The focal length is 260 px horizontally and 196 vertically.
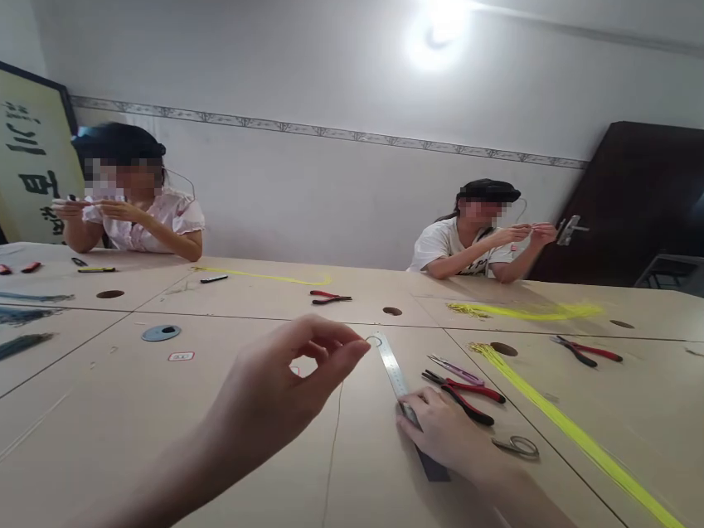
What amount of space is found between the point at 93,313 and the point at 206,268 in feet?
1.248

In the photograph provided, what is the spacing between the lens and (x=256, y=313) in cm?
61.3

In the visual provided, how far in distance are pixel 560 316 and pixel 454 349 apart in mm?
509

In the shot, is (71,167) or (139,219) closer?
(139,219)

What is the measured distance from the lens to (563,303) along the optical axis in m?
0.994

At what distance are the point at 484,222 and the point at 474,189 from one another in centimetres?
18.3

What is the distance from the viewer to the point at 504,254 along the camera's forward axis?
48.93 inches

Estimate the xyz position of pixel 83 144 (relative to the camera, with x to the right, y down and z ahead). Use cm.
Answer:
(-75.6, -44.5, 68.4)

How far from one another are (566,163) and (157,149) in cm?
258.7

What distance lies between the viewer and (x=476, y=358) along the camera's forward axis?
547 millimetres

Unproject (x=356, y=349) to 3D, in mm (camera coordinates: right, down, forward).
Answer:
(2, 69, 160)

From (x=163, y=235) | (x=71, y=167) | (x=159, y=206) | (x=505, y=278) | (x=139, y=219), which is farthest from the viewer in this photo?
(x=71, y=167)

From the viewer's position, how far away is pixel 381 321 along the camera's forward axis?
2.138ft

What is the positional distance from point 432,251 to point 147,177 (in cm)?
111.6

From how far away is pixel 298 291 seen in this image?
765 millimetres

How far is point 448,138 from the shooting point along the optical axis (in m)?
1.907

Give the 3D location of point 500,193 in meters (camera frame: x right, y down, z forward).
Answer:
(0.585, -0.368, 1.077)

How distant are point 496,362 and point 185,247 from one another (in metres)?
0.999

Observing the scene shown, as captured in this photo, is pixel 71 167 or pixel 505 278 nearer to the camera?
pixel 505 278

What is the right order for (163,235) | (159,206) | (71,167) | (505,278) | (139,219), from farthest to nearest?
(71,167)
(505,278)
(159,206)
(163,235)
(139,219)

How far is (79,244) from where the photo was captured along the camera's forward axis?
0.841 m

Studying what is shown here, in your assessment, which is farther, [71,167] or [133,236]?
[71,167]

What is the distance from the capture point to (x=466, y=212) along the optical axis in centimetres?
110.0
